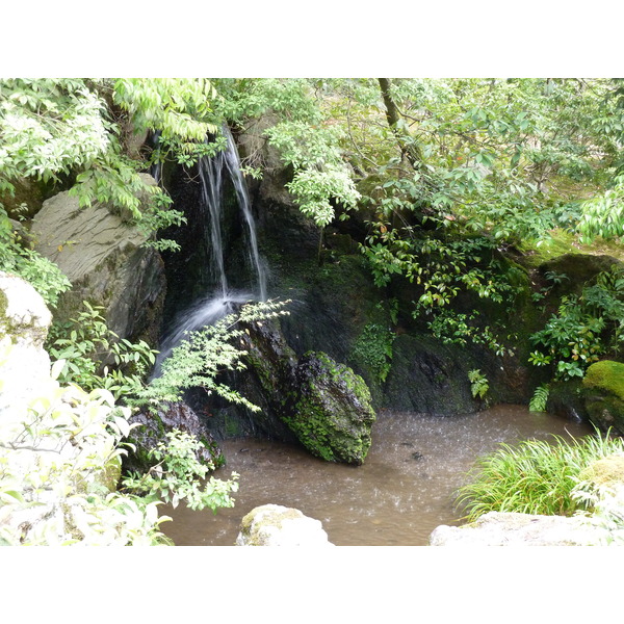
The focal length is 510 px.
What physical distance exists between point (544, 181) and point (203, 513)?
6.15m

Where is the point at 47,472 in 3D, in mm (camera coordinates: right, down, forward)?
(-940, 571, 1814)

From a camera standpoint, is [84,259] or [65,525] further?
[84,259]

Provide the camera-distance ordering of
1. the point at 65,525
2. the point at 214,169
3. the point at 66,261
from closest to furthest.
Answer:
1. the point at 65,525
2. the point at 66,261
3. the point at 214,169

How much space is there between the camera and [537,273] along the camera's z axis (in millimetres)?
6871

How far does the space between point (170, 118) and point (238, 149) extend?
274 cm

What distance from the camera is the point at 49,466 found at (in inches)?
71.6

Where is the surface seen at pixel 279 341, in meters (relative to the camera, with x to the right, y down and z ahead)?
(-0.38, 0.35, 6.00)

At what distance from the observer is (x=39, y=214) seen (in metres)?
4.48

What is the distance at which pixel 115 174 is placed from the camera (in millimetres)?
3979

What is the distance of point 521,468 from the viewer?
14.5 ft

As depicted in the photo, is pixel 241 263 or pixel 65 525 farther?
pixel 241 263

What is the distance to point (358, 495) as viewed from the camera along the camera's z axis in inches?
189

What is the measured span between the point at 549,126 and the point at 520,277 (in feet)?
6.30

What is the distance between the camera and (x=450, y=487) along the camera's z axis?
4.87m

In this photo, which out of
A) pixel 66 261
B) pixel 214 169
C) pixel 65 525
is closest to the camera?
pixel 65 525

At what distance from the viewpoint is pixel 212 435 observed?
5.93m

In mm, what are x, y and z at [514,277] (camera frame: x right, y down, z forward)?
(2656, -458, 6707)

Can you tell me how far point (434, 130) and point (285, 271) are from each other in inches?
99.7

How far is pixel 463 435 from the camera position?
601cm

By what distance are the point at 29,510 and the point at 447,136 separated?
5711 millimetres

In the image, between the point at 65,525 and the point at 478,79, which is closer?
the point at 65,525

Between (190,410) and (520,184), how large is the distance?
14.2ft
